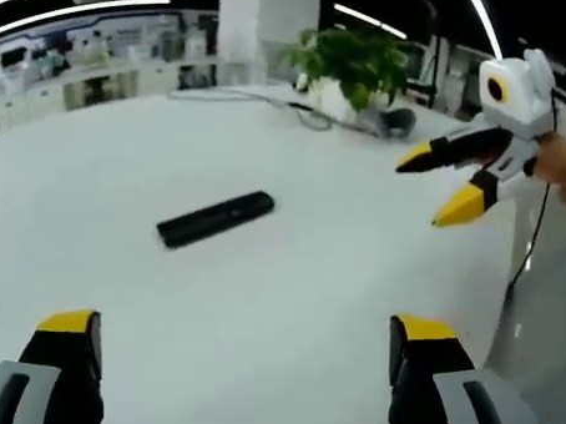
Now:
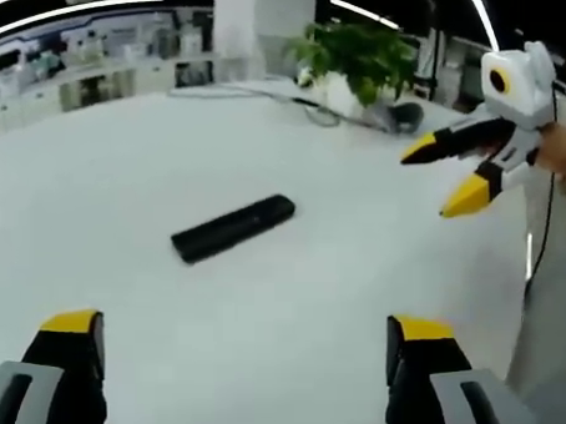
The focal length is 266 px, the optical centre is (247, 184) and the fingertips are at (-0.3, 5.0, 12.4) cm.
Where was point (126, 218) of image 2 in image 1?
[121, 214]
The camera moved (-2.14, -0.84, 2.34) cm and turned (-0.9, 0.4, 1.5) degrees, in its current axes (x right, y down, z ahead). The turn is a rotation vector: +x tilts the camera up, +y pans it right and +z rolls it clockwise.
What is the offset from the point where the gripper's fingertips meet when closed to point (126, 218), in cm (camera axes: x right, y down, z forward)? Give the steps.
Match in image 1: (121, 214)
Lens distortion: small
Corrected for the turn = (121, 214) rotated by (0.9, -0.4, -1.5) degrees = (120, 213)
Shift in x = 120 - 126 = -6 px, too small to triangulate
Depth by eye ≈ 30.8 cm
Right of the camera ≈ -15.3 cm
Down from the camera ≈ 4.4 cm
Offset = (right, down, depth) - fingertips = (-15.3, 4.4, 30.8) - (-0.3, 5.0, 12.4) = (-15.0, -0.6, 18.4) cm
Between the fingers? no
